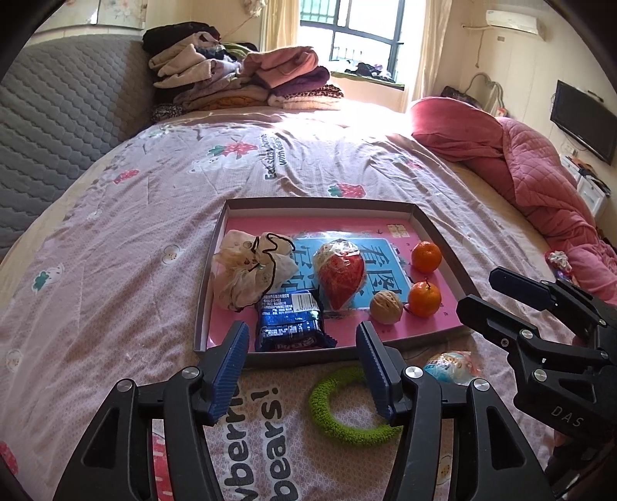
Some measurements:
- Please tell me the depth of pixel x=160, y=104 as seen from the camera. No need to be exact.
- 83 cm.
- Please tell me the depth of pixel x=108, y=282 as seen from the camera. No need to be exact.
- 22 cm.
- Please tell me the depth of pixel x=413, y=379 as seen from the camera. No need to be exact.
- 7 cm.
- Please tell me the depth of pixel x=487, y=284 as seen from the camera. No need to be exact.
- 27 cm.
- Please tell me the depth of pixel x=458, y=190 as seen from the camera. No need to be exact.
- 46 cm.
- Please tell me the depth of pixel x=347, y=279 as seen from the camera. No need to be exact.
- 21 cm.
